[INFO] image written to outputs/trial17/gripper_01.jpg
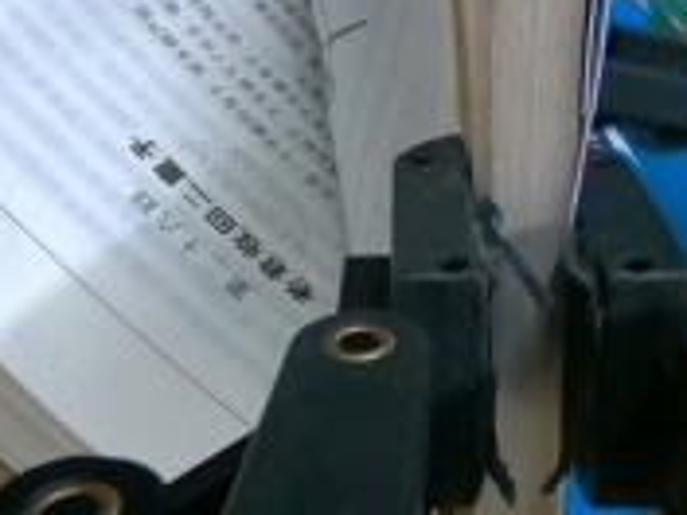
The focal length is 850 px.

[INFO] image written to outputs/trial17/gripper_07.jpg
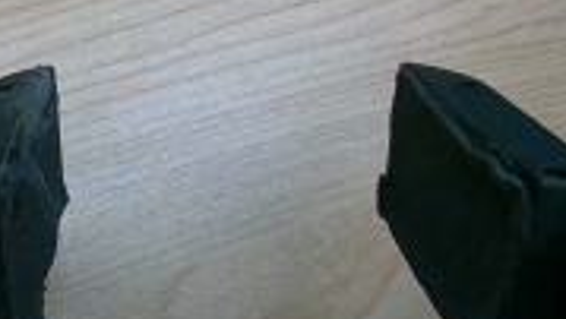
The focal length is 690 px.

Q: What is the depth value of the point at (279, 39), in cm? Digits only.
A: 15.1
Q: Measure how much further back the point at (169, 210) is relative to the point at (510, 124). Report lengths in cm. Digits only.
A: 3.9
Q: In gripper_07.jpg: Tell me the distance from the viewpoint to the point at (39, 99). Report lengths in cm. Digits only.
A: 9.1
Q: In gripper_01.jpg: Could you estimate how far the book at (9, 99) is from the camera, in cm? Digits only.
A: 17.1
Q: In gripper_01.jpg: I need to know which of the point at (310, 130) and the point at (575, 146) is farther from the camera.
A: point at (310, 130)
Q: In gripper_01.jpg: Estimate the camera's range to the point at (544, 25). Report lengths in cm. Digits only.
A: 8.9
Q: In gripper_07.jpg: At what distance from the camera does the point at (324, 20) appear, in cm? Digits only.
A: 15.8
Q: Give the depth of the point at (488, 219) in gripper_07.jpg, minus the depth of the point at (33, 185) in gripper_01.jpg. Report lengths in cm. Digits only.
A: -8.7
